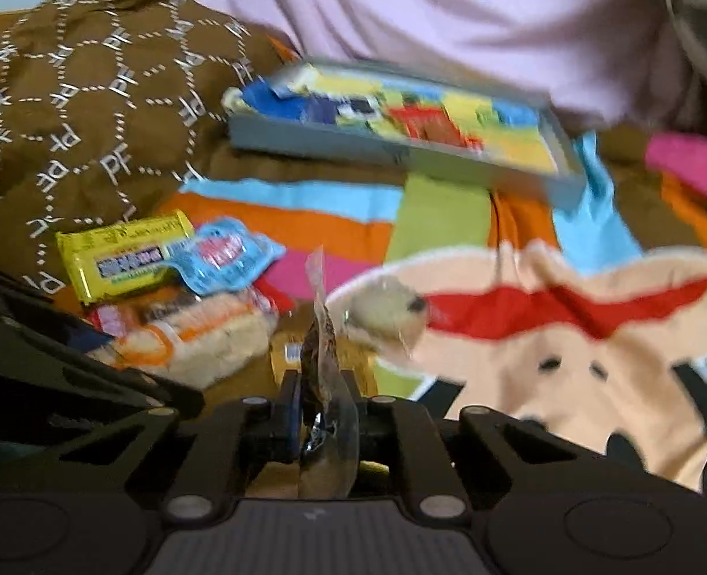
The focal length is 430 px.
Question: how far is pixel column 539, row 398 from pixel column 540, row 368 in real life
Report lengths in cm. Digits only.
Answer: 3.0

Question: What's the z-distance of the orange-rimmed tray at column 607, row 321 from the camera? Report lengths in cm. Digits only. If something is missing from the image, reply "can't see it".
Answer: can't see it

